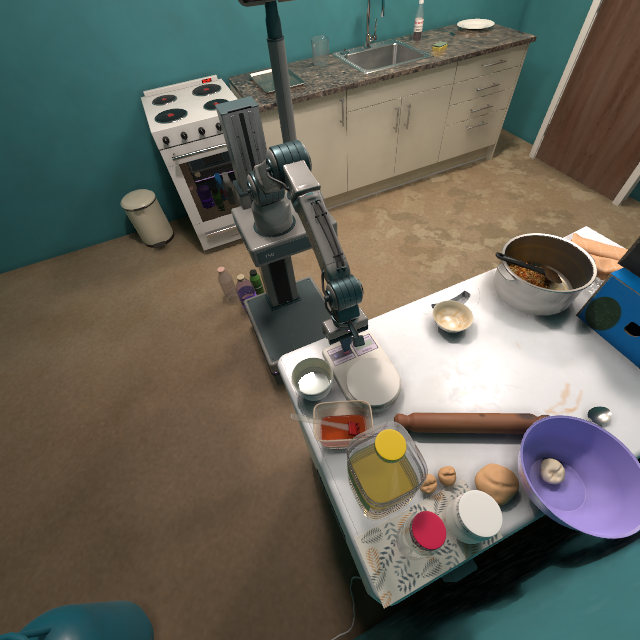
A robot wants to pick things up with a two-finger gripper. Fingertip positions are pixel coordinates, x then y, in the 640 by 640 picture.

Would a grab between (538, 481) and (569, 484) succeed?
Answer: No

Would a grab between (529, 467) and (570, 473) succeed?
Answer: Yes

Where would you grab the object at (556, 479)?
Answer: [[533, 473], [567, 472]]

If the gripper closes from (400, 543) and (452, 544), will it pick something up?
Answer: Yes

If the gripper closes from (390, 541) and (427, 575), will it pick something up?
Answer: No

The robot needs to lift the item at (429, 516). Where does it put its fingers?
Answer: [[411, 509], [440, 555]]

